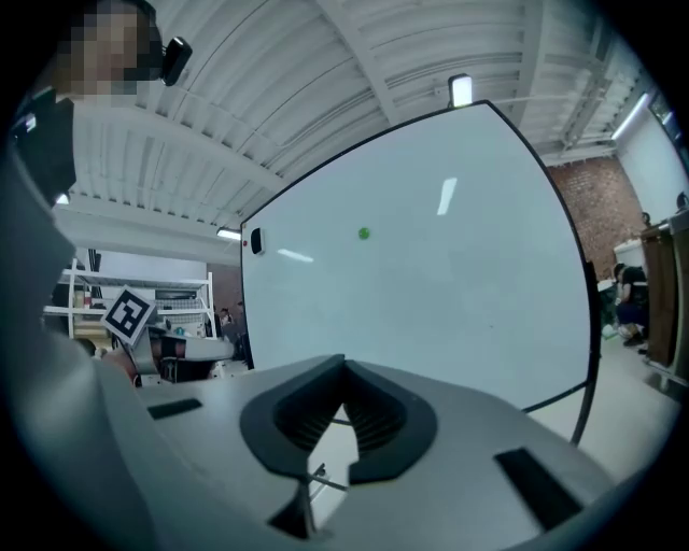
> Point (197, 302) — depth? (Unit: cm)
218.8 cm
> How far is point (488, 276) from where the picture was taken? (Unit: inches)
11.6 in
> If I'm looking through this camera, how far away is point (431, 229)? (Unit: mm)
364 mm
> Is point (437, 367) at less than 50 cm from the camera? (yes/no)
Yes
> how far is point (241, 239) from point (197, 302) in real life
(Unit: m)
2.507 m
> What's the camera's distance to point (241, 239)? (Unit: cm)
76.0 cm
